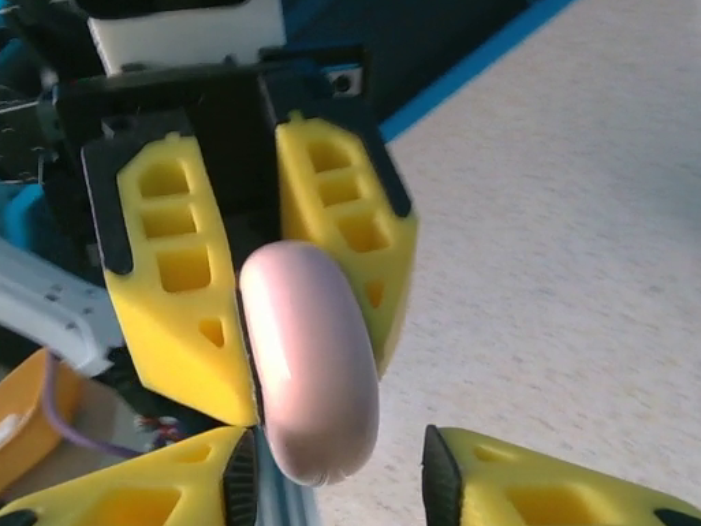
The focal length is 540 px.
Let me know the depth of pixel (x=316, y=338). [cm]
about 9.2 centimeters
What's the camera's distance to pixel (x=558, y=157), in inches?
about 19.8 inches
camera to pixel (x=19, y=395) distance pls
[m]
about 0.802 meters
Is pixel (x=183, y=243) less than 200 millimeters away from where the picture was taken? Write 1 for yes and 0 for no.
1
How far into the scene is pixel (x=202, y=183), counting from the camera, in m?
about 0.118 meters
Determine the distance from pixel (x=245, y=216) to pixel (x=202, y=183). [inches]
about 2.0 inches
